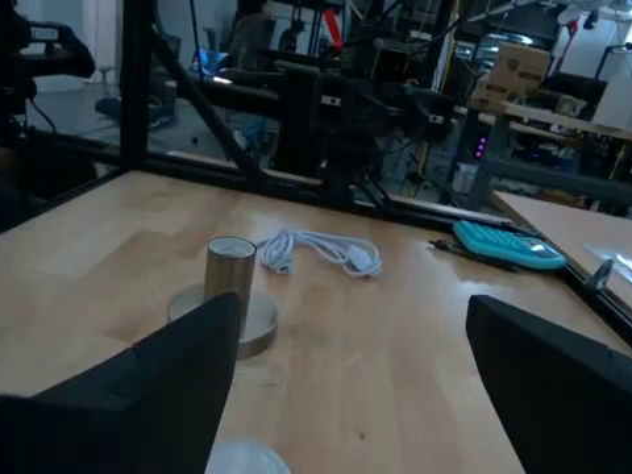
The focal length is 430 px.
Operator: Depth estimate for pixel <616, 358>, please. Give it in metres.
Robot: 0.072
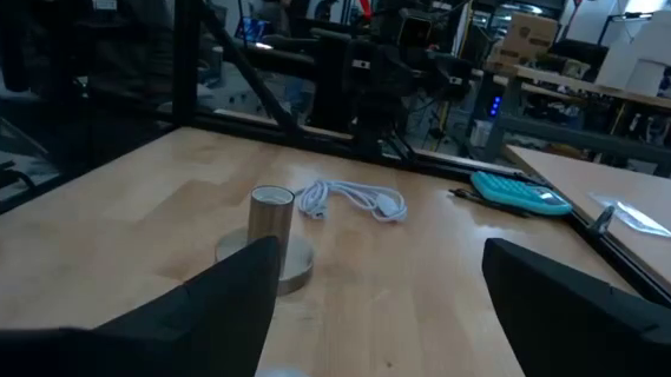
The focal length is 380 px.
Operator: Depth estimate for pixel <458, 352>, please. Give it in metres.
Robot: 0.325
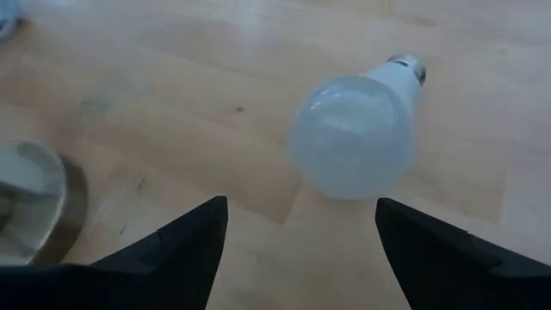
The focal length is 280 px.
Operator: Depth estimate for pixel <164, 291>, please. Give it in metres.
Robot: 0.063
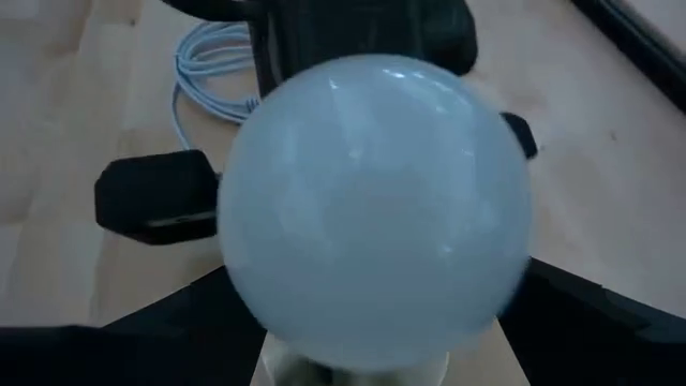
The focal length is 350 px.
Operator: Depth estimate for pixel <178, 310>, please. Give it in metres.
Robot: 0.065
